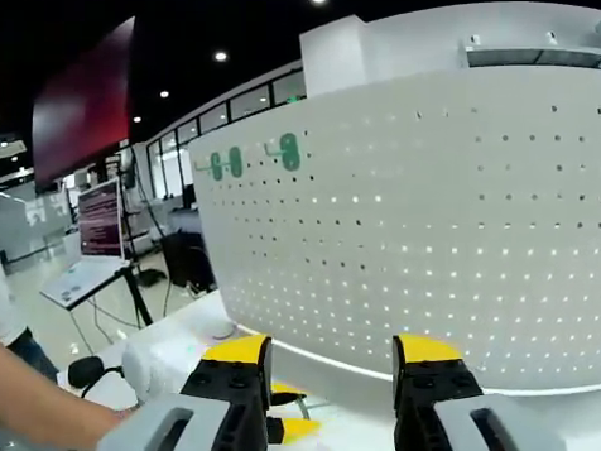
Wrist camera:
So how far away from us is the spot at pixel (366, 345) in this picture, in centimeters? 32.3 cm
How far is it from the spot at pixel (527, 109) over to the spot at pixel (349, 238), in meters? 0.226 m
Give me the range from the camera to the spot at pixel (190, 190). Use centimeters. 275.9 cm
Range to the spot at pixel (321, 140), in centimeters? 27.8 cm
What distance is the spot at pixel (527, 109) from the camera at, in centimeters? 14.5 cm
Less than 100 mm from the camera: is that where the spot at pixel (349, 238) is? nope
